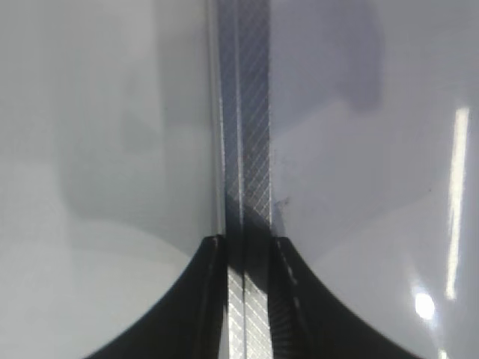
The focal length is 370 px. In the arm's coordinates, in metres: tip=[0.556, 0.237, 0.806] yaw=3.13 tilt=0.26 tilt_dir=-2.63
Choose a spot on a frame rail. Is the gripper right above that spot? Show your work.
Frame rail: at (244, 111)
Where the gripper would land: (239, 248)
Offset right in the picture ≈ 0.003 m
Offset up in the picture ≈ 0.048 m
Picture right, in the arm's axes = (cos(yaw), sin(yaw)) = (cos(3.13), sin(3.13)) = (-1.000, 0.012)
Picture up, in the arm's axes = (-sin(yaw), cos(yaw)) = (-0.012, -1.000)
Move = offset right × picture right + offset up × picture up = 0.003 × (-1.000, 0.012) + 0.048 × (-0.012, -1.000) = (-0.004, -0.048) m
Target = tip + move = (0.556, 0.237) + (-0.004, -0.048) = (0.552, 0.189) m
Length of the move = √((-0.004)² + (-0.048)²) = 0.048 m
Lined up (within 0.02 m)? 0.048 ≥ 0.02, so no
